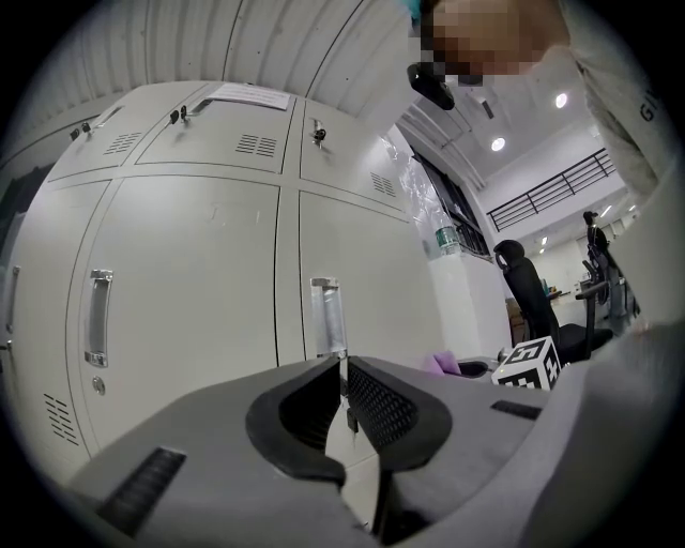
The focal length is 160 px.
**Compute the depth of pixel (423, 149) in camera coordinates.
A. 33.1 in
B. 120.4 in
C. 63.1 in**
B

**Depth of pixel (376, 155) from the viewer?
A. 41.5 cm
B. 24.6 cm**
A

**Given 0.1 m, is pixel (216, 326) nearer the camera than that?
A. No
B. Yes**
A

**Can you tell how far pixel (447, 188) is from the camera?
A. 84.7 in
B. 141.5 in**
B

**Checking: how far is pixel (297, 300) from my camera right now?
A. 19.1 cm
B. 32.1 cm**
A

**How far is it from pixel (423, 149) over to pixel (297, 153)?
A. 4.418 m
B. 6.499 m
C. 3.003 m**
A

